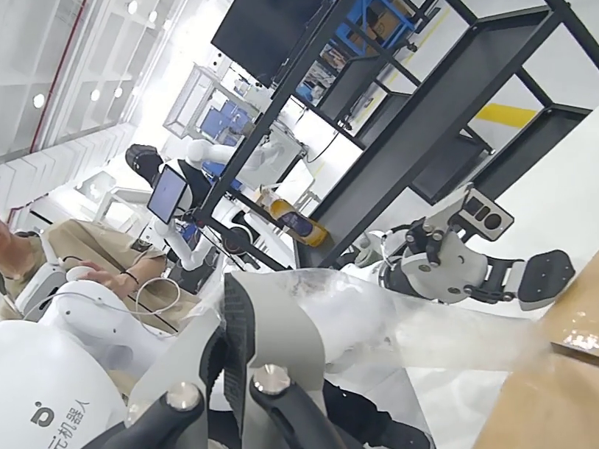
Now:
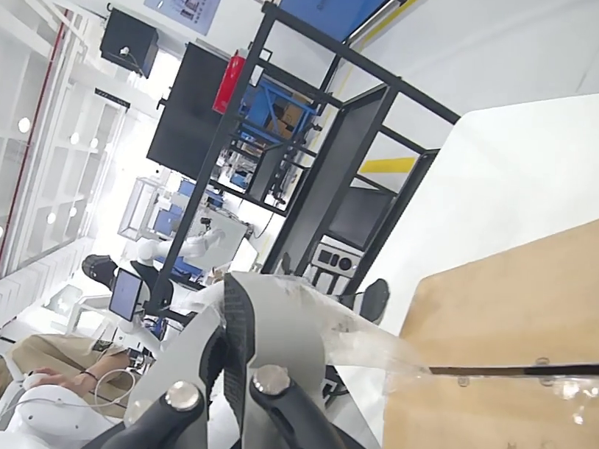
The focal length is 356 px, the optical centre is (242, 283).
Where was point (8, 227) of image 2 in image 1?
[50, 97]
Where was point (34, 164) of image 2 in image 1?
[85, 29]
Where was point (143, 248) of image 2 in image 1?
[193, 148]
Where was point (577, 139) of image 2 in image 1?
out of view
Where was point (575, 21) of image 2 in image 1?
out of view
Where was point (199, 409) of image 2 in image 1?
on the gripper
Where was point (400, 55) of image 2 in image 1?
out of view
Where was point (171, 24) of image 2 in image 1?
out of view
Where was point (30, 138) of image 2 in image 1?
out of view
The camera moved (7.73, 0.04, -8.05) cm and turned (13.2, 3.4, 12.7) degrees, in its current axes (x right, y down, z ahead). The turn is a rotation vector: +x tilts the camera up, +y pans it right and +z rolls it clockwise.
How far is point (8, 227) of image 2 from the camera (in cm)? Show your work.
Same point in image 1: (50, 97)
Lens distortion: too large to triangulate
Depth ≈ 485.7 cm
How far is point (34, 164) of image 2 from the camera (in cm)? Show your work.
Same point in image 1: (85, 29)
Lens distortion: too large to triangulate
Depth ≈ 469.0 cm
